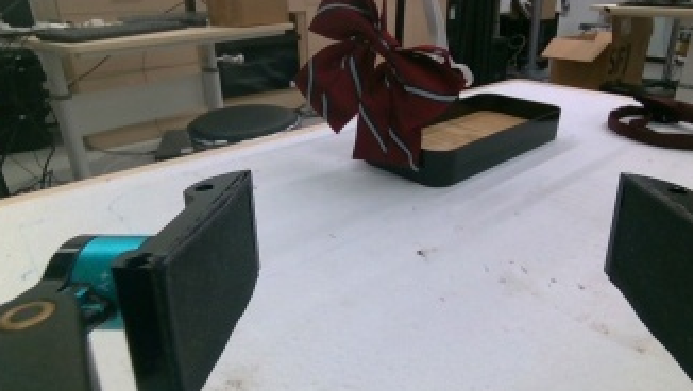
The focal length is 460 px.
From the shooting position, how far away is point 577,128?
18.94 inches

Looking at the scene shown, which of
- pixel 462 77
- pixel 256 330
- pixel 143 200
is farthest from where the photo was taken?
pixel 143 200

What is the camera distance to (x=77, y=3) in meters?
2.118

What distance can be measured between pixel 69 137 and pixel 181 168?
1.469 meters

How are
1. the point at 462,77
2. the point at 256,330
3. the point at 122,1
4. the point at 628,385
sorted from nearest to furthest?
the point at 628,385 < the point at 256,330 < the point at 462,77 < the point at 122,1

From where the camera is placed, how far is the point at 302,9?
8.946 ft

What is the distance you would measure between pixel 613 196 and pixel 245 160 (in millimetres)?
305

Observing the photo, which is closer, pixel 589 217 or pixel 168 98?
pixel 589 217

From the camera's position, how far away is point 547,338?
0.205 metres

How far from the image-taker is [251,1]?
1.570 meters

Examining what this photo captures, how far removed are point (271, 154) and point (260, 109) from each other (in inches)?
41.53

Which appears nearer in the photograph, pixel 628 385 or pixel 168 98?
pixel 628 385

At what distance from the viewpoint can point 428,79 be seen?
32.5 centimetres

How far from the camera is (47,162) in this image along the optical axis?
2154mm

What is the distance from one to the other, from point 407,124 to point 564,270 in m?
0.153

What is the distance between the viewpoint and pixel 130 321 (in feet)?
0.228

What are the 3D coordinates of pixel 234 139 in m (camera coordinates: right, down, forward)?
(-0.289, -0.149, 1.234)

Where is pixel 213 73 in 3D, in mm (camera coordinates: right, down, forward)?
(-553, -515, 1972)

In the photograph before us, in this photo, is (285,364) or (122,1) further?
(122,1)

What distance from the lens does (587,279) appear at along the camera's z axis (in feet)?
0.795

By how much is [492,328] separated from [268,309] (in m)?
0.108

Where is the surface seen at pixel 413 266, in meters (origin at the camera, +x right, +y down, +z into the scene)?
(0.038, 0.040, 0.262)

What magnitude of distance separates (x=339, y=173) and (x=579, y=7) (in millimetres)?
3944
